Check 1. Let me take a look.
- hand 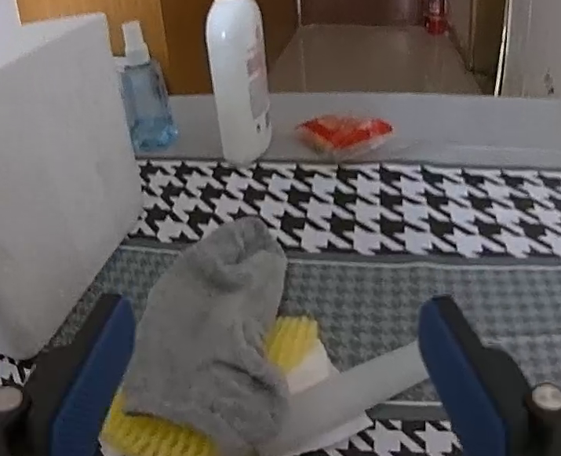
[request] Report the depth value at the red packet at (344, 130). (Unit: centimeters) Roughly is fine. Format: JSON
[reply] {"estimate_cm": 41}
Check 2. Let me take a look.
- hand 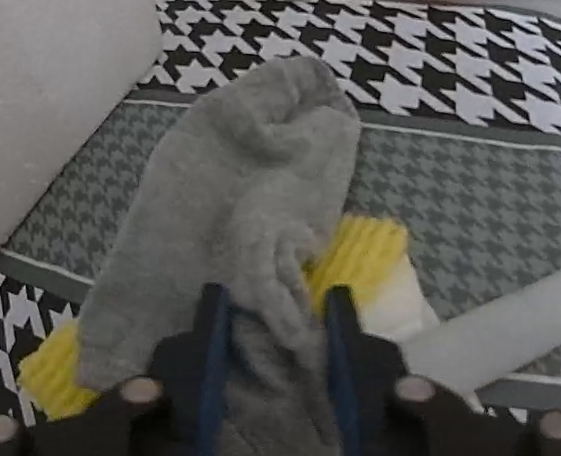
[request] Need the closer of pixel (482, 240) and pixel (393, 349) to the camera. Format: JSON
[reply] {"estimate": "pixel (393, 349)"}
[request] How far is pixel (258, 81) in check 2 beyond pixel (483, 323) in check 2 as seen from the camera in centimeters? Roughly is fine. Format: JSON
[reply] {"estimate_cm": 5}
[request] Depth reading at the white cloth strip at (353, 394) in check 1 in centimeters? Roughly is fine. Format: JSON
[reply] {"estimate_cm": 22}
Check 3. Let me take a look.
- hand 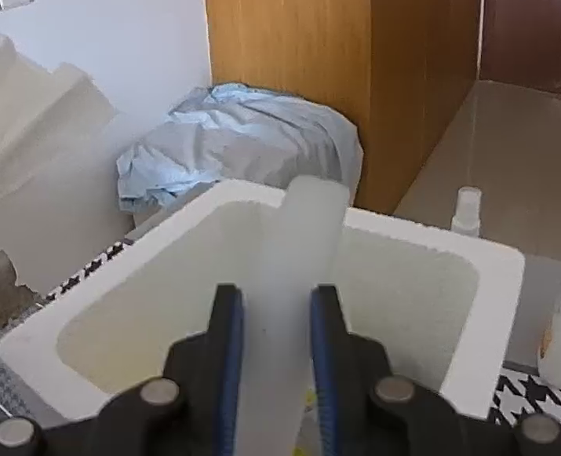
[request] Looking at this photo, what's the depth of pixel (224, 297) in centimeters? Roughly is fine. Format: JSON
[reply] {"estimate_cm": 12}
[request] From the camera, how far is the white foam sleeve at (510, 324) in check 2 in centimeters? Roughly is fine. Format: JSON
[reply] {"estimate_cm": 13}
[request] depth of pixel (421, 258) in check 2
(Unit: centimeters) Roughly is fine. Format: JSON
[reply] {"estimate_cm": 16}
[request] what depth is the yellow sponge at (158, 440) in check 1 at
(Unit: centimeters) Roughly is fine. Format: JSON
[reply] {"estimate_cm": 19}
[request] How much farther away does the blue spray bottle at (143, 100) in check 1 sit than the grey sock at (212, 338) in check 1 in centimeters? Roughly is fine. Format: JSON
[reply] {"estimate_cm": 21}
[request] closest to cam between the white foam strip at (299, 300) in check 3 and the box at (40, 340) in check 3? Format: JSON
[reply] {"estimate": "white foam strip"}
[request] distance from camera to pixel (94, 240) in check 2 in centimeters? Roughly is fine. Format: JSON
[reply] {"estimate_cm": 18}
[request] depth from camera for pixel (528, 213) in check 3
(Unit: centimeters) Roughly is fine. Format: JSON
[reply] {"estimate_cm": 185}
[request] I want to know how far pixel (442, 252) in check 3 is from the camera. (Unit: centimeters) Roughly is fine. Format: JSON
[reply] {"estimate_cm": 22}
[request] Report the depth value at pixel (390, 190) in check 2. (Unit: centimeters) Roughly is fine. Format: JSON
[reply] {"estimate_cm": 18}
